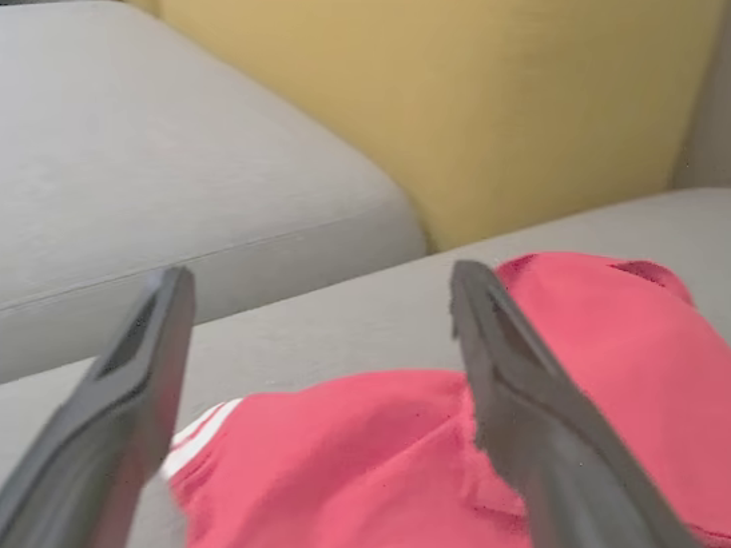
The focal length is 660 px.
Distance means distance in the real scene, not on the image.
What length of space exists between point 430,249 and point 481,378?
67.1 centimetres

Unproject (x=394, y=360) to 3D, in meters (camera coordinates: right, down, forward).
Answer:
(0.017, 0.049, 0.385)

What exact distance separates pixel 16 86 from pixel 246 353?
0.625 meters

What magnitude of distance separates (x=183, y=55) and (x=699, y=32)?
2.402ft

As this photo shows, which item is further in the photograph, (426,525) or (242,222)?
(242,222)

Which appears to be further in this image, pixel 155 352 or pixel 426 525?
pixel 426 525

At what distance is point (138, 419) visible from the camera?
0.254ft

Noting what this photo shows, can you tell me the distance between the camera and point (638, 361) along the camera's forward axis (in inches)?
12.88

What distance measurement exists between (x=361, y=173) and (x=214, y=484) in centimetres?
46.7

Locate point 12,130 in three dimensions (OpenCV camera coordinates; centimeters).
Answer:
(-38.3, -15.6, 67.5)

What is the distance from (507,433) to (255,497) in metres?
0.206

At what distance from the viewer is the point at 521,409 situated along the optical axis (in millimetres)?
81

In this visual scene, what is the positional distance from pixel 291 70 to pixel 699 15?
0.515m

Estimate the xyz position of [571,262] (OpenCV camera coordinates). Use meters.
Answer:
(0.119, -0.007, 0.388)

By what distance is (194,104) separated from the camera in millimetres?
789

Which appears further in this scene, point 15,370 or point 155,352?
point 15,370

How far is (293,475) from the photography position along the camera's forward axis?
0.278m

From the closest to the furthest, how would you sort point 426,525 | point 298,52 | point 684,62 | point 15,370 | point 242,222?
point 426,525
point 15,370
point 242,222
point 684,62
point 298,52

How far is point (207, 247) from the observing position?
22.18 inches

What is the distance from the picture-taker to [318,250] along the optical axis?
2.012 ft

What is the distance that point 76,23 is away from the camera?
1.150 metres

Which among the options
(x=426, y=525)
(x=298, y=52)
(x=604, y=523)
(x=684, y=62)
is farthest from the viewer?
(x=298, y=52)

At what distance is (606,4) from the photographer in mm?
589
